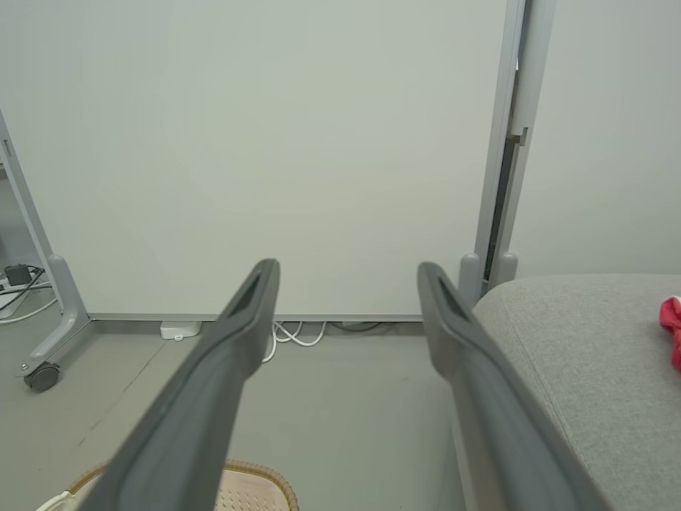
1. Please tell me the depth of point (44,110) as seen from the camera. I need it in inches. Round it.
I'd say 27 inches.
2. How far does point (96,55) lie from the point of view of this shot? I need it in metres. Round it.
Somewhere near 0.63 metres.
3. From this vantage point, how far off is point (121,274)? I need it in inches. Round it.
Depth: 33 inches.
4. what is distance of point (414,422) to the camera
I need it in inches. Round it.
The camera is 26 inches from point (414,422).
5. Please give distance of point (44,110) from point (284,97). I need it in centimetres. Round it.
I get 48 centimetres.
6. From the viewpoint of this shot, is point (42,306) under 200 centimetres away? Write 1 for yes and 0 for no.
1
